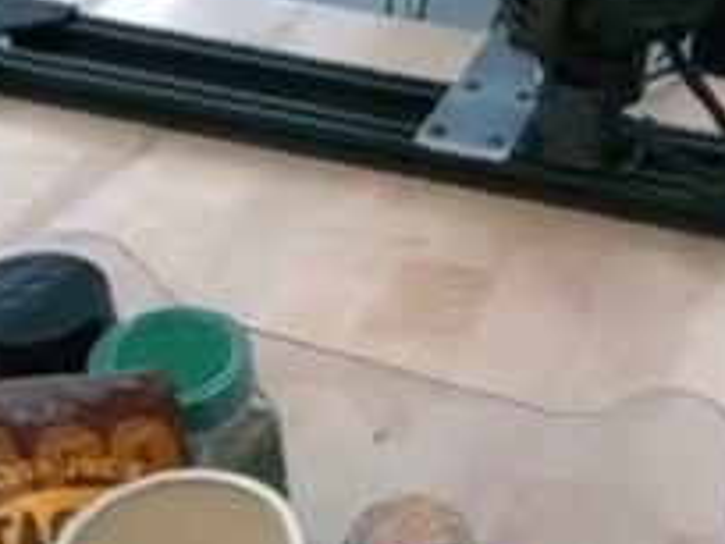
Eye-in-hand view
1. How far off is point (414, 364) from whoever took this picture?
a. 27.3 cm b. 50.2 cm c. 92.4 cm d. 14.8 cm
b
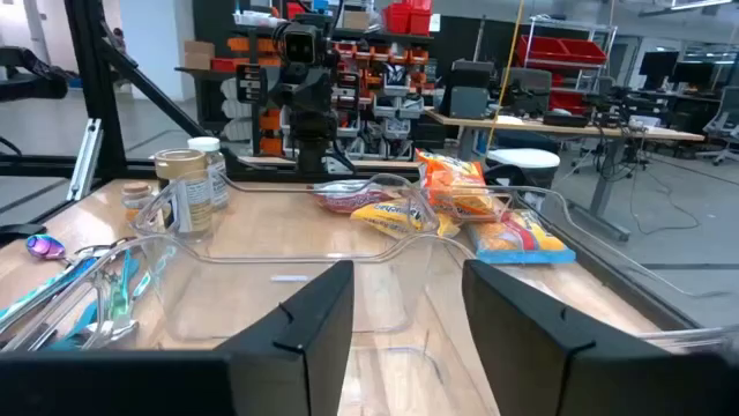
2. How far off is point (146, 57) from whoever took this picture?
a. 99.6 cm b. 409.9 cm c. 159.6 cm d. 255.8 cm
b
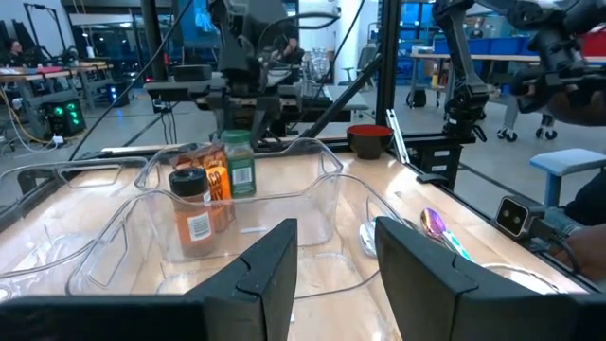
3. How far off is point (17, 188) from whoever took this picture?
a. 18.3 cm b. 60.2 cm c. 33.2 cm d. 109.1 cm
b
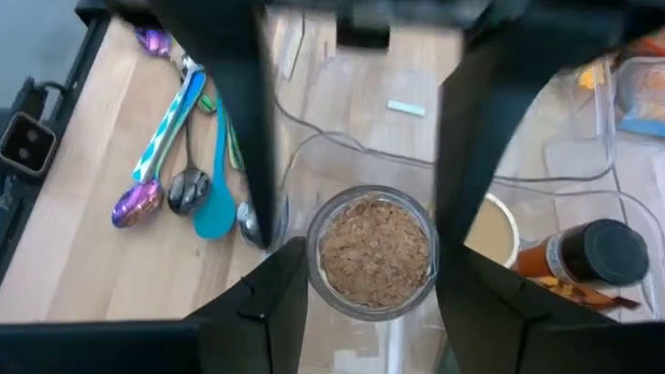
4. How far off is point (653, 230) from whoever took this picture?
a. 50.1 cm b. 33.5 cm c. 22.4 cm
b
